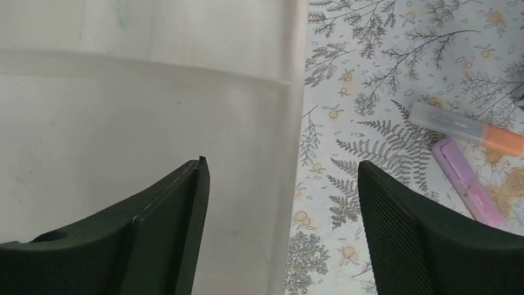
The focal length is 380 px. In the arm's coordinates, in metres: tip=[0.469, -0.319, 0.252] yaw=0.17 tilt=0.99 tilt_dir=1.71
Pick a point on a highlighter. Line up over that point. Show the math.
Highlighter: at (432, 117)
Spot straight below the gripper: (279, 163)
Offset right in the image ≈ 0.160 m
Offset up in the image ≈ 0.045 m
Image right, in the arm's axes = (cos(yaw), sin(yaw)) = (cos(0.17), sin(0.17)) = (0.986, 0.169)
Image up, in the arm's axes = (-sin(yaw), cos(yaw)) = (-0.169, 0.986)
Move = offset right * image right + offset up * image up = 0.160 * (0.986, 0.169) + 0.045 * (-0.169, 0.986) = (0.150, 0.071) m
Target = tip + move = (0.469, -0.319) + (0.150, 0.071) = (0.619, -0.248) m
Length of the move = sqrt(0.150^2 + 0.071^2) = 0.166 m
Lined up before moving (within 0.02 m)? 0.166 >= 0.02, so no
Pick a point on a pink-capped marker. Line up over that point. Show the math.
Pink-capped marker: at (454, 165)
Spot straight below the gripper: (279, 163)
Offset right in the image ≈ 0.180 m
Offset up in the image ≈ -0.004 m
Image right, in the arm's axes = (cos(yaw), sin(yaw)) = (cos(0.17), sin(0.17)) = (0.986, 0.169)
Image up, in the arm's axes = (-sin(yaw), cos(yaw)) = (-0.169, 0.986)
Move = offset right * image right + offset up * image up = 0.180 * (0.986, 0.169) + (-0.004) * (-0.169, 0.986) = (0.178, 0.026) m
Target = tip + move = (0.469, -0.319) + (0.178, 0.026) = (0.647, -0.293) m
Length of the move = sqrt(0.178^2 + 0.026^2) = 0.180 m
Lined up before moving (within 0.02 m)? 0.180 >= 0.02, so no
